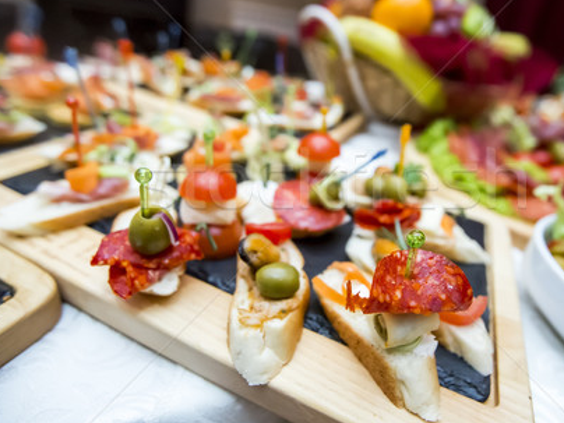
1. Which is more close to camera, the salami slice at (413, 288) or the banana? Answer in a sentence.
It's the salami slice.
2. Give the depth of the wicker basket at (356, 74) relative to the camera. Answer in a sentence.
That's 46.9 cm.
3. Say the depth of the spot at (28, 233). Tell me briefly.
Maybe 26.7 cm.
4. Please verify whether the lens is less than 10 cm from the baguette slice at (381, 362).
no
